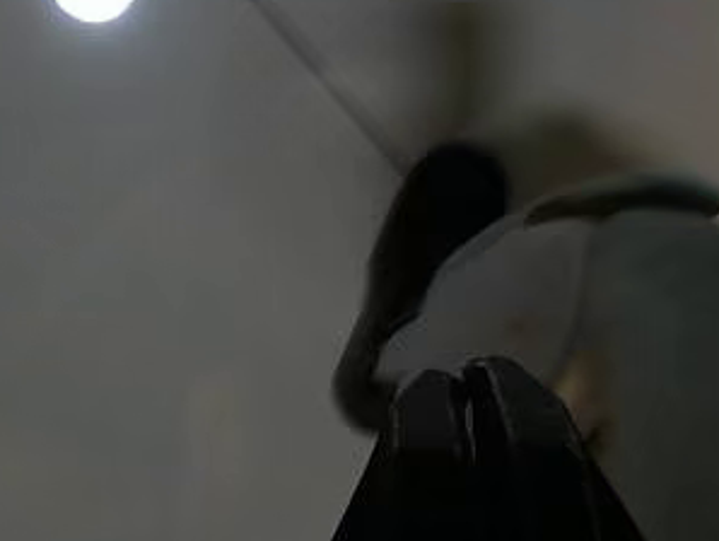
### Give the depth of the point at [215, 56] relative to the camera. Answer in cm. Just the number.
58.3

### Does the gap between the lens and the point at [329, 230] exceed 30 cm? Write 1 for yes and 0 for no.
1

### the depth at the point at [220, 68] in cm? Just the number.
58.5

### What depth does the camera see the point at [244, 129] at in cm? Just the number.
59.8

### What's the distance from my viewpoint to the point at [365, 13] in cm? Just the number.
58.2

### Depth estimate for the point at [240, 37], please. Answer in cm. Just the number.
58.1

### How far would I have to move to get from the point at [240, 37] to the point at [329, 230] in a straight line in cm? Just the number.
13.0

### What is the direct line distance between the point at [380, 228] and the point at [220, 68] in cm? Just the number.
13.9

